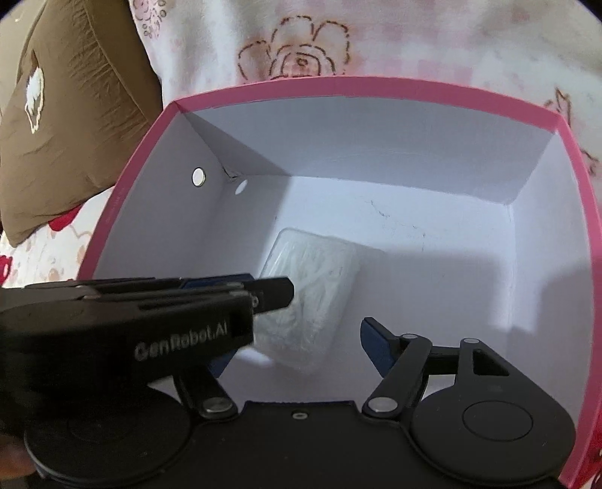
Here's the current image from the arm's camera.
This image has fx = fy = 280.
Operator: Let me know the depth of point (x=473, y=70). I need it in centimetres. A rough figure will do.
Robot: 13 cm from the camera.
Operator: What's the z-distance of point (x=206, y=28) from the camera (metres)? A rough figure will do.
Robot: Close to 0.17 m.
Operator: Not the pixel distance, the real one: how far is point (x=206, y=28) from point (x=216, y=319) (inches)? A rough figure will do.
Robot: Close to 9 in.
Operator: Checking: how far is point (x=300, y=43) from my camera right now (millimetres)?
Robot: I'd say 166 mm.
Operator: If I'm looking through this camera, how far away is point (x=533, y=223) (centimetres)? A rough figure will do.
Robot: 14 cm from the camera.
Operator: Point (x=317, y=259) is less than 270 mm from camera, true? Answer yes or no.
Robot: yes
